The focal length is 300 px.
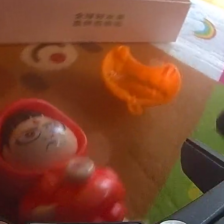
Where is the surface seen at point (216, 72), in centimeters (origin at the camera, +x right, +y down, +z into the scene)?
(11.0, -3.8, 30.4)

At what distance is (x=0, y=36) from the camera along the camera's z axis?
9.35 inches

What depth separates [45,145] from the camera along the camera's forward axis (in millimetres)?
116

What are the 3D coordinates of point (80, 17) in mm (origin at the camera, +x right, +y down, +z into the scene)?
(-27, -82, 252)

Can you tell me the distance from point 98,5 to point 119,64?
2.43 inches

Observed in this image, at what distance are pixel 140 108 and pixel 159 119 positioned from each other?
0.068 feet

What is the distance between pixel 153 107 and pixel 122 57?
0.156 feet

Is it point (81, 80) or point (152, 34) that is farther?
point (152, 34)

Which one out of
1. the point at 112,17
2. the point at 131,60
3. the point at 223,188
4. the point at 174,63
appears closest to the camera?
the point at 223,188

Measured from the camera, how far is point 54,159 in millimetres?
114

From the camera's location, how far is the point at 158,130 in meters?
0.225

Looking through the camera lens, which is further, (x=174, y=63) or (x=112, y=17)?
(x=174, y=63)

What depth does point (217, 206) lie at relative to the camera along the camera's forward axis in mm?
73

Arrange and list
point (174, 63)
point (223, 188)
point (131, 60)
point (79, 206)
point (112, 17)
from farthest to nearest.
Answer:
point (174, 63) > point (112, 17) > point (131, 60) > point (79, 206) > point (223, 188)

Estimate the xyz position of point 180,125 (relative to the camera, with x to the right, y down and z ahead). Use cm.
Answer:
(5.3, 1.2, 23.4)

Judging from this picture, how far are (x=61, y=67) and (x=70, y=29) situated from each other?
0.129 feet

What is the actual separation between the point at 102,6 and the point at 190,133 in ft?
0.430

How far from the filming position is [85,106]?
0.222 m

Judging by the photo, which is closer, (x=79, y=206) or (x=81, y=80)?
(x=79, y=206)

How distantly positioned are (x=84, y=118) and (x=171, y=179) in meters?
0.074

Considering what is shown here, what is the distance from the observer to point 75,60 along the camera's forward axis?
256 mm

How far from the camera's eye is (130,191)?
0.595 feet

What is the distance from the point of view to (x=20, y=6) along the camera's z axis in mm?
224
